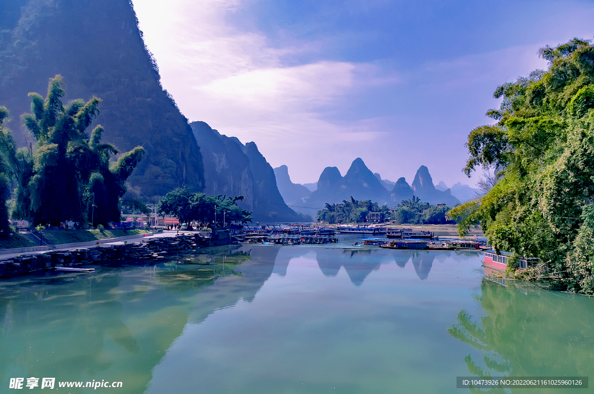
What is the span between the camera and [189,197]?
70.4m

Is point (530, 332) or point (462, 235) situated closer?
point (530, 332)

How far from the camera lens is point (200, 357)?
41.4 ft

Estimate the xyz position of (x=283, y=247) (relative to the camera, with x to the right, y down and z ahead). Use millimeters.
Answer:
(-2353, 8760, 59344)

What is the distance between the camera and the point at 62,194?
119ft

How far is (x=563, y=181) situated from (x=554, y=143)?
11.6ft

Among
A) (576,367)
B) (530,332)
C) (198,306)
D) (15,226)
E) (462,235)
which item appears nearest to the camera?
(576,367)

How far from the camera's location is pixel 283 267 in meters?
36.5

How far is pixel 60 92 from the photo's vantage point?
123 ft

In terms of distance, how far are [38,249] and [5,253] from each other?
3.02 meters

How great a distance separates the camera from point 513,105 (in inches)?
1011

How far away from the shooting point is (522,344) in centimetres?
1440

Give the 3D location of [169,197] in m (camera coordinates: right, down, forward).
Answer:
(-25.43, 0.06, 68.69)

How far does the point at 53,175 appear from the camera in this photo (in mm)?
35750

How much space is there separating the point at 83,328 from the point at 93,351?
3.31m

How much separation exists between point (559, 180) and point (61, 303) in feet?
93.4

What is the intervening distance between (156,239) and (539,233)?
42395mm

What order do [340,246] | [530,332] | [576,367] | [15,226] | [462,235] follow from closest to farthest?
[576,367]
[530,332]
[462,235]
[15,226]
[340,246]

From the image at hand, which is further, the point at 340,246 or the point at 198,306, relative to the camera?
the point at 340,246

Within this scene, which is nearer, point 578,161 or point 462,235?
point 578,161

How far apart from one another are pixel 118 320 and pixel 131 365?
233 inches

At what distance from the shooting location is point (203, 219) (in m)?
69.2

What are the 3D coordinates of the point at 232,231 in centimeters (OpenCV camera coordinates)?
(-1447, 772, 7694)
